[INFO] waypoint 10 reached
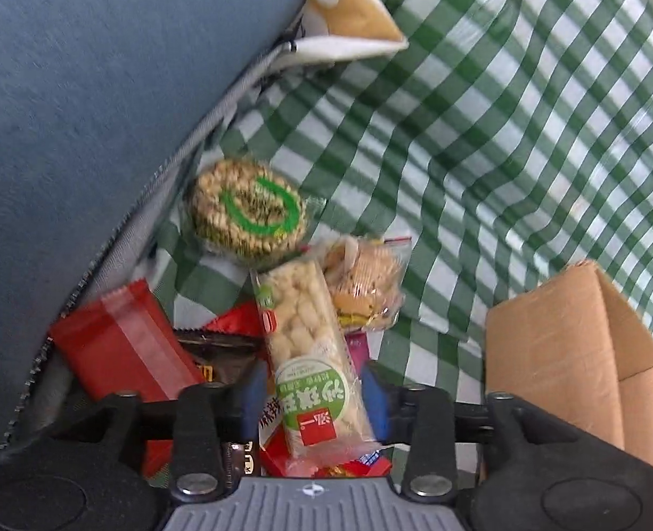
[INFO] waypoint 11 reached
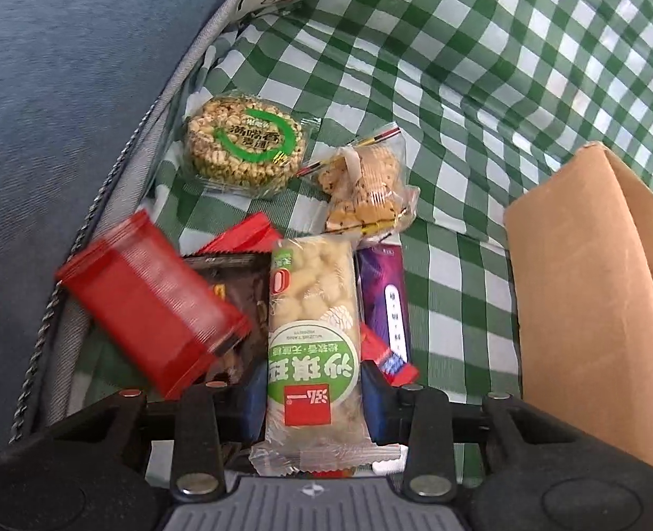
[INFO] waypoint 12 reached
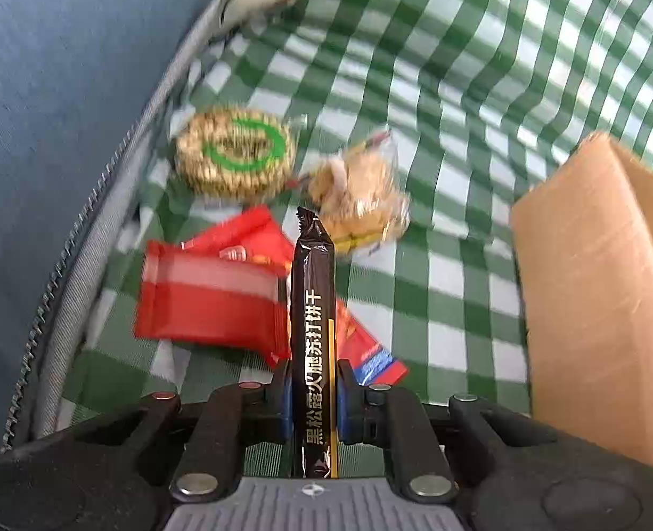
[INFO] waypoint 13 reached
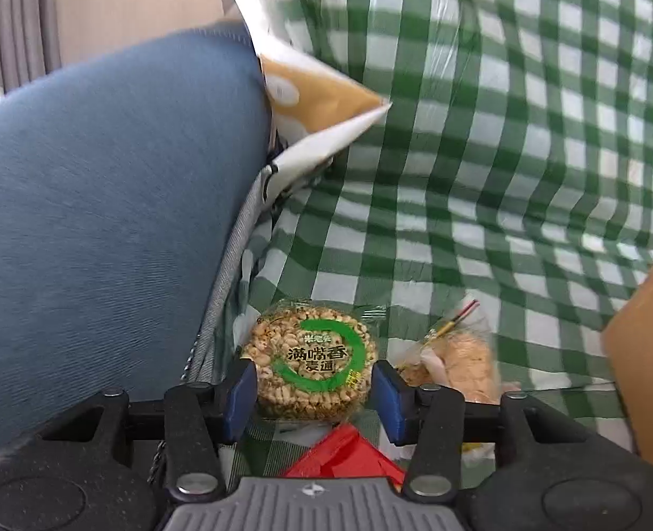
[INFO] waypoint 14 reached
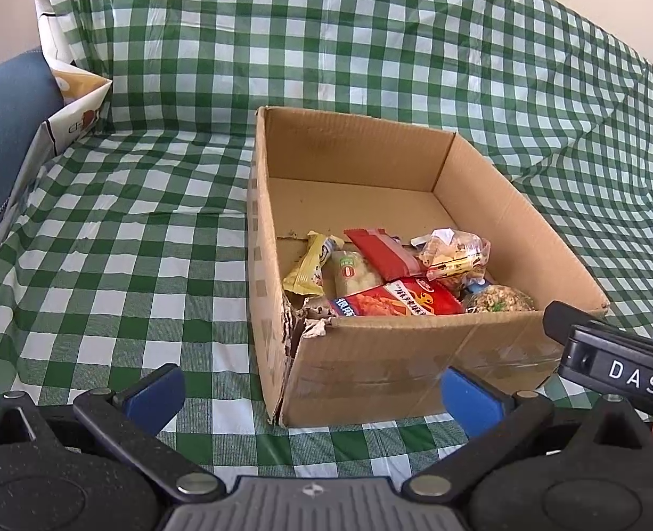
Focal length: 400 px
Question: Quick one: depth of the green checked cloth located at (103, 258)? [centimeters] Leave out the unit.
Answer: 39.6

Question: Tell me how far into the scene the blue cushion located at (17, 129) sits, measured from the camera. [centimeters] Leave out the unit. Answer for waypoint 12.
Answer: 10.1

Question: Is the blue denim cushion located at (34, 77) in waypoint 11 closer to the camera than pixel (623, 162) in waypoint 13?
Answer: yes

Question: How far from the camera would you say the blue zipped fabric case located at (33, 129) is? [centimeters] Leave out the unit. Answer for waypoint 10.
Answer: 8.2

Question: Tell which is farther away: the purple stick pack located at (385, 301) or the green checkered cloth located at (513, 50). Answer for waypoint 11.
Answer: green checkered cloth

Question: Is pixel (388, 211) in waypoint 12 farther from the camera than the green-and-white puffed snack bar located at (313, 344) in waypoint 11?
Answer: yes

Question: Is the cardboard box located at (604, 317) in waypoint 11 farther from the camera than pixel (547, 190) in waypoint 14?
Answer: no

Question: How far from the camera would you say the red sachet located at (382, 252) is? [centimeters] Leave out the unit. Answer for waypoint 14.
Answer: 38.6

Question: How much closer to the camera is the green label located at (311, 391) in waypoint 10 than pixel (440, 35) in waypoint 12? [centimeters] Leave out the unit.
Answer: 18.9

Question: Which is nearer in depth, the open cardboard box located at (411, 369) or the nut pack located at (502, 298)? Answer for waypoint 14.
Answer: open cardboard box

